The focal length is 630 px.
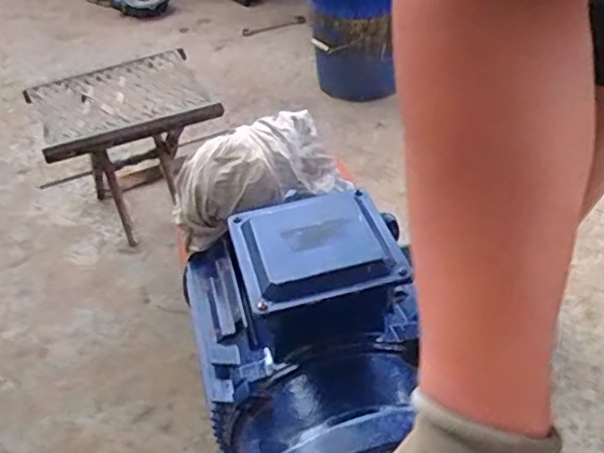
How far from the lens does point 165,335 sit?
107.4 centimetres

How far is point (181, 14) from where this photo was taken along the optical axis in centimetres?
184.3

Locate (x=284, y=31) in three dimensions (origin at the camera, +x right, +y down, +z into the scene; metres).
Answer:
(-0.049, -0.551, 1.774)

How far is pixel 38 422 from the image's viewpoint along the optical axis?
957mm

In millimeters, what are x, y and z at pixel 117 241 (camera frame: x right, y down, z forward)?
(-362, 29, 1231)

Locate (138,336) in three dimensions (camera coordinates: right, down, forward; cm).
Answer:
(-28.1, 18.8, 107.6)

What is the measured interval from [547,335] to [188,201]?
0.559 m

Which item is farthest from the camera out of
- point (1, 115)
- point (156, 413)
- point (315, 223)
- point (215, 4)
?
point (215, 4)

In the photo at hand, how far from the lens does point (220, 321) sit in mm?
750

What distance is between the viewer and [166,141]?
1.180m

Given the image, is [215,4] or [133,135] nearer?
[133,135]

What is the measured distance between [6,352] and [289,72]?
0.985 m

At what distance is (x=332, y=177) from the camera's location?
2.684ft

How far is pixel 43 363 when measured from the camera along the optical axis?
103.5 cm

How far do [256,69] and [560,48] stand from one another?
1.428 meters

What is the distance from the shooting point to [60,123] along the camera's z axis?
105.6 centimetres

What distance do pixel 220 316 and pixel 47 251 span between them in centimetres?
61.0

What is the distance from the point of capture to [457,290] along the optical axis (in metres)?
0.296

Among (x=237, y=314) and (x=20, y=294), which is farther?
(x=20, y=294)

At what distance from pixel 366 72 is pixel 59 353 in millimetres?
965

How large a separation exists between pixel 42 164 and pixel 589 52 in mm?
1323

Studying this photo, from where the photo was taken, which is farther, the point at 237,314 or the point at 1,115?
the point at 1,115

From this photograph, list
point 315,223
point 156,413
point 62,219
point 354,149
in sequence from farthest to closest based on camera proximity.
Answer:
1. point 354,149
2. point 62,219
3. point 156,413
4. point 315,223
